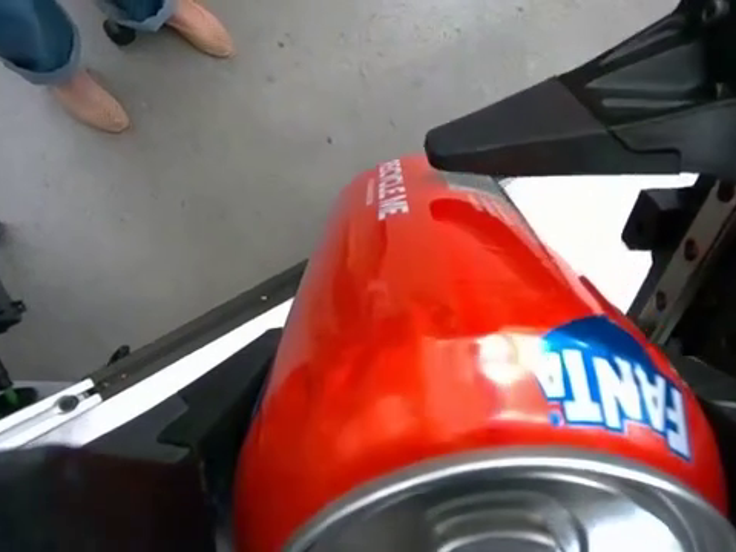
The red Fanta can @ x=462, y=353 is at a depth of 65mm.
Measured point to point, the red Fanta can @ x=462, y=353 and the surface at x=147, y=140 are 1264mm apart.
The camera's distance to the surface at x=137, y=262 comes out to 1150mm.
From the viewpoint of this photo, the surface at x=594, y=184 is 415mm away.
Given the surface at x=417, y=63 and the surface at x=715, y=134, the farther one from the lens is the surface at x=417, y=63.
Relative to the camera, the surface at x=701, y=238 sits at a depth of 135mm.
